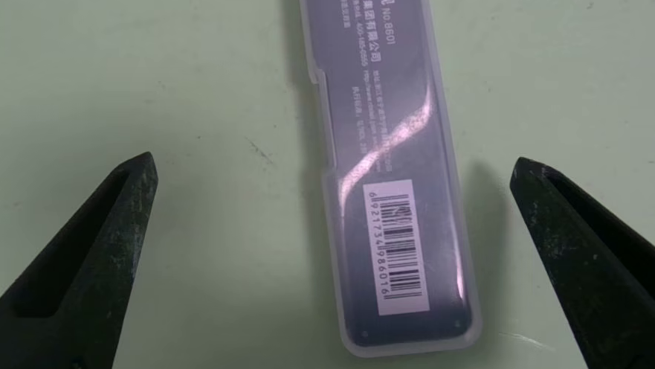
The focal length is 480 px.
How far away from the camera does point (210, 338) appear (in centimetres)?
13.8

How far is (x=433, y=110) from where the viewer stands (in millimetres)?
131

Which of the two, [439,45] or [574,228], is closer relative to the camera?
[574,228]

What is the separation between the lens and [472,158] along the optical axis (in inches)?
5.61

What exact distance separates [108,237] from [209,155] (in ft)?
0.198

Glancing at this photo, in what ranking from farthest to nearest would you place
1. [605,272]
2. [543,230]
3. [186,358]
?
[186,358], [543,230], [605,272]

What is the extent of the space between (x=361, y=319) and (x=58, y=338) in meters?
0.074

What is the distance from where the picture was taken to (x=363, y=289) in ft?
0.407

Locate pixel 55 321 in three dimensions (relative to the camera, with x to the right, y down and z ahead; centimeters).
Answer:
(-4.2, 2.1, 7.0)

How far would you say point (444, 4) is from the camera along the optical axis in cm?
15.0

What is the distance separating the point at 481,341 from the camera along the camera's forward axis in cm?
13.5

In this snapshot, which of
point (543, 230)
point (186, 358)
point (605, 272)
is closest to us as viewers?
point (605, 272)

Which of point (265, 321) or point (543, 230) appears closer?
point (543, 230)

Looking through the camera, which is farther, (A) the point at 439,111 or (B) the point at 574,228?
(A) the point at 439,111

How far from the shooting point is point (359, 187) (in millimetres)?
128

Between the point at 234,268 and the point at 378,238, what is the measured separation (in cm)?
4.5

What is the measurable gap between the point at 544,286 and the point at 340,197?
0.063 meters

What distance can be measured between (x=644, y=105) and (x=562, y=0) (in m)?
0.039

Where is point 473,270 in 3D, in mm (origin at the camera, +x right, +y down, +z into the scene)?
(37, 22, 126)

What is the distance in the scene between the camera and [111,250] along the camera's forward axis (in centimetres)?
9.0

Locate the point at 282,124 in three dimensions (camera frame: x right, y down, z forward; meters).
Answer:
(-0.014, -0.018, 0.146)

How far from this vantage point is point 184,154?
0.480ft

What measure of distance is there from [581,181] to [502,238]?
0.028 metres
